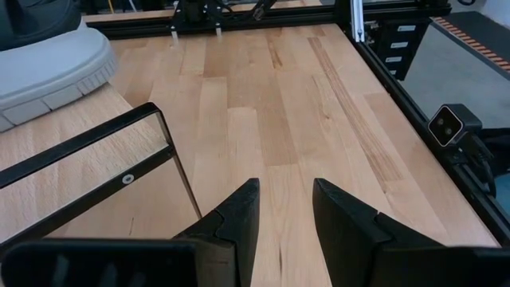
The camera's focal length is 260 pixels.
The forward offset of the light grey slide located at (53, 70) from the gripper's fingertips along the gripper's pointing direction is 113 millimeters.
Aligning the claw with the light grey slide located at (53, 70) in the gripper's frame takes 171 millimeters left and 43 millimeters up.
